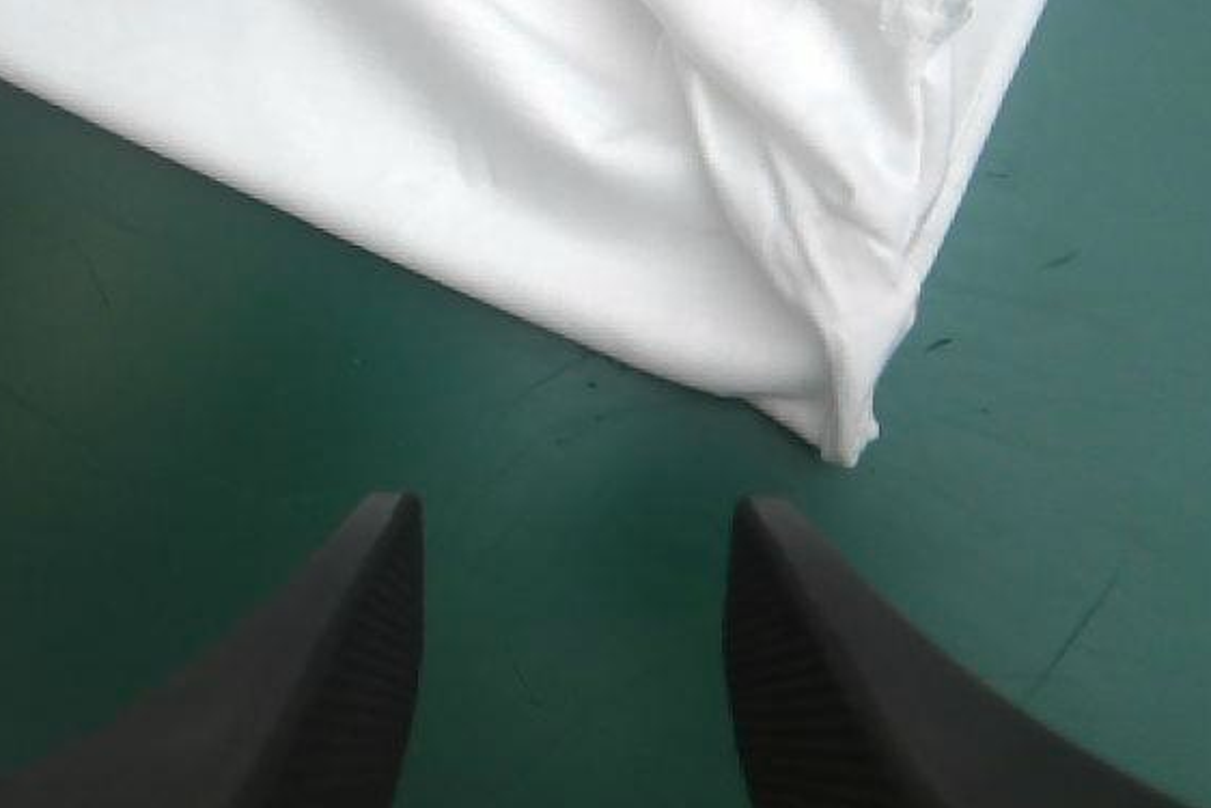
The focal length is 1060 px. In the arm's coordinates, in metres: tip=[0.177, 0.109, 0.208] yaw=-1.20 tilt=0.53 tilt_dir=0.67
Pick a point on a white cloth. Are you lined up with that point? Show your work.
White cloth: at (658, 85)
Going straight down, the gripper lands at: (657, 507)
Offset right in the picture ≈ 0.000 m
Offset up in the picture ≈ 0.097 m
Picture right, in the arm's axes = (cos(yaw), sin(yaw)) = (cos(-1.20), sin(-1.20)) = (0.362, -0.932)
Picture up, in the arm's axes = (-sin(yaw), cos(yaw)) = (0.932, 0.362)
Move = offset right * picture right + offset up * picture up = 0.000 * (0.362, -0.932) + 0.097 * (0.932, 0.362) = (0.090, 0.035) m
New position = tip + move = (0.177, 0.109) + (0.090, 0.035) = (0.267, 0.144) m
Length of the move = sqrt(0.090^2 + 0.035^2) = 0.097 m
Lined up (within 0.02 m)? 0.097 >= 0.02, so no
